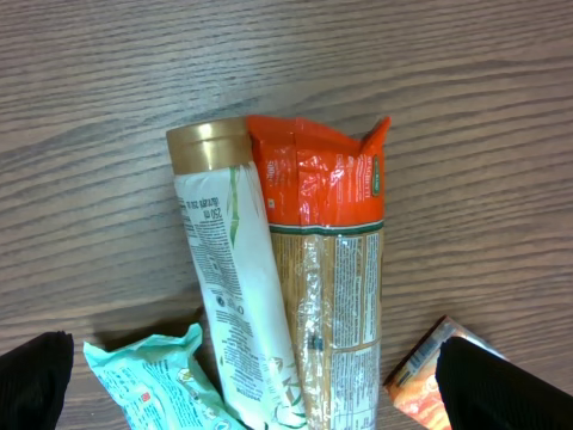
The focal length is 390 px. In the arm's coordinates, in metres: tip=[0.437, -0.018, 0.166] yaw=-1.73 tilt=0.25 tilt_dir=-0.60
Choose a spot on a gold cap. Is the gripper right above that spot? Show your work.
Gold cap: at (208, 145)
Where the gripper would land: (230, 233)
Error right in the picture: about -0.012 m
Error up in the picture: about 0.048 m
Picture right, in the arm's axes = (cos(yaw), sin(yaw)) = (cos(-1.73), sin(-1.73)) = (-0.159, -0.987)
Picture up, in the arm's axes = (-sin(yaw), cos(yaw)) = (0.987, -0.159)
Move = error right * picture right + error up * picture up = -0.012 * (-0.159, -0.987) + 0.048 * (0.987, -0.159) = (0.049, 0.004) m
Goal = tip + move = (0.437, -0.018) + (0.049, 0.004) = (0.486, -0.014) m
Distance to move = sqrt(0.049^2 + 0.004^2) = 0.049 m
Lined up (within 0.02 m)? 0.049 >= 0.02, so no
